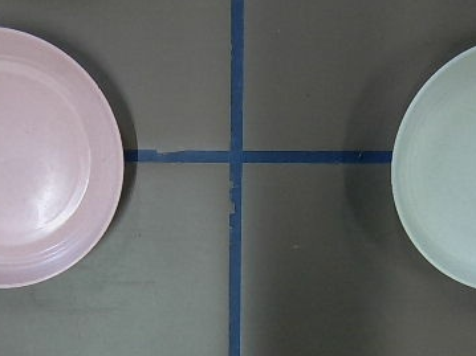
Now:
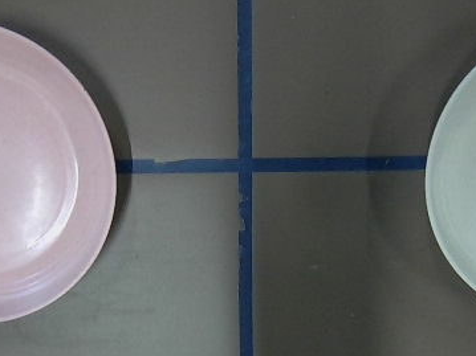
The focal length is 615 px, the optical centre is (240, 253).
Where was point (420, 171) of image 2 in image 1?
[387, 164]
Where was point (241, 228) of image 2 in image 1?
[232, 211]
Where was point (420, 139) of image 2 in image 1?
[388, 137]
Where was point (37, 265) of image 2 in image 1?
[52, 240]
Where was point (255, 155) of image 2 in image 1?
[245, 148]
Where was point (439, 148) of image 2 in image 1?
[404, 144]
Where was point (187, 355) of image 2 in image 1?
[182, 323]
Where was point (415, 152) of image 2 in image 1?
[383, 148]
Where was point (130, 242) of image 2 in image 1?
[134, 222]
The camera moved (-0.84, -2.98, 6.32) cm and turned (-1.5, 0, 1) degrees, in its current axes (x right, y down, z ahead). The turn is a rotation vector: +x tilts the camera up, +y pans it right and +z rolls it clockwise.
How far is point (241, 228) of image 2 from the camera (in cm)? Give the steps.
Same point in image 1: (232, 211)
Lens distortion: small
With the camera's turn undone = (232, 211) rotated by (1.5, 0, -1) degrees = (231, 195)
Disparity in y = 195 - 228 = -33 px
Pixels from centre = 195 - 253 = -58 px
Depth = (focal length * move down - pixels from centre * move ahead) / disparity = (615 * (-2.98) - (-58) * 6.32) / (-33) = (-1832.7 - (-366.56)) / (-33) = -1466.14 / (-33) = 44.4 cm
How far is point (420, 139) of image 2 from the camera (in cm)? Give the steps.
Same point in image 1: (388, 137)
Lens distortion: small
With the camera's turn undone = (388, 137) rotated by (1.5, 0, -1) degrees = (387, 118)
Disparity in x = 387 - 420 = -33 px
Pixels from centre = 387 - 240 = 147 px
Depth = (focal length * move right - pixels from centre * move ahead) / disparity = (615 * (-0.84) - 147 * 6.32) / (-33) = (-516.6 - 929.04) / (-33) = -1445.64 / (-33) = 43.8 cm
